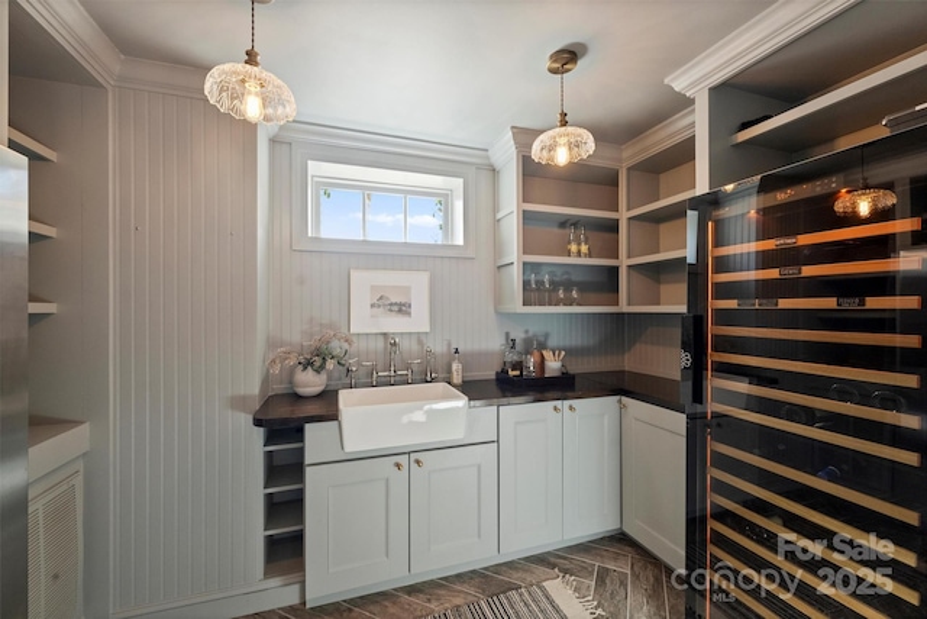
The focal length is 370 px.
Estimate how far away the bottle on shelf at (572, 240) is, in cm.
248.4
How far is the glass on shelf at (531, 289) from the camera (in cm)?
243.9
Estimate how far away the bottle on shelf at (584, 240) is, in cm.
246.9
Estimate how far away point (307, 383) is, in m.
1.946
